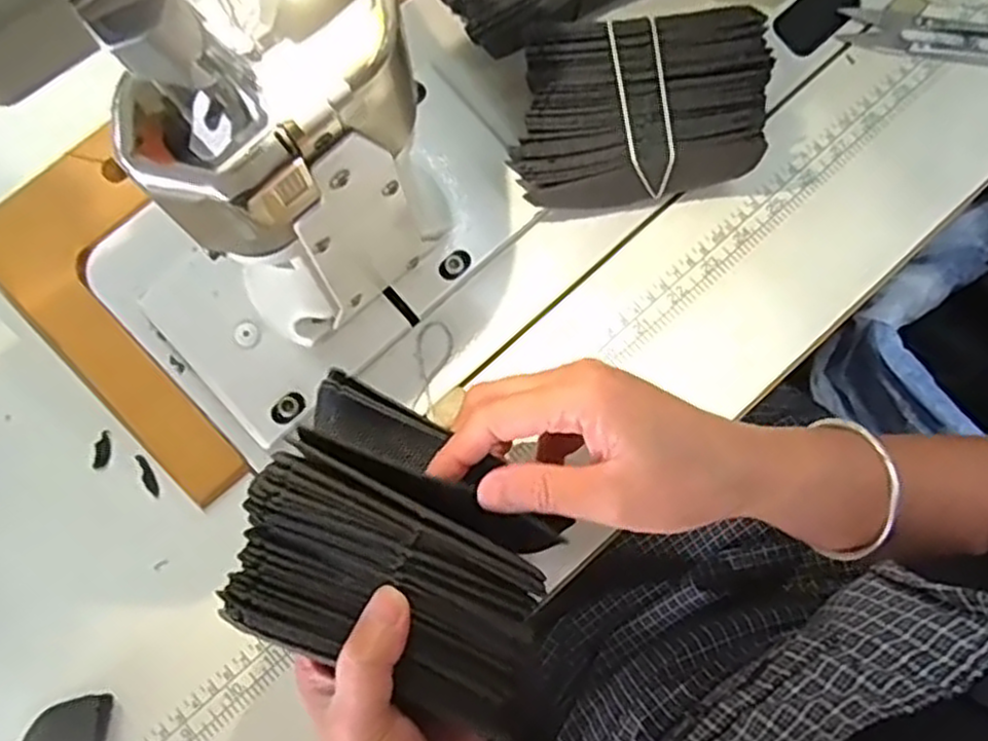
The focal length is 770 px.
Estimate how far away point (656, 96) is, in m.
0.37
